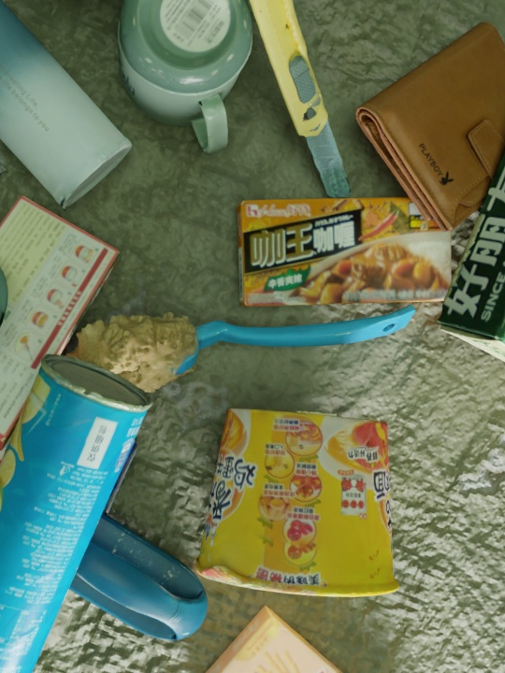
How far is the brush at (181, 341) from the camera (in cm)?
59.4
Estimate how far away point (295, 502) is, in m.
0.517
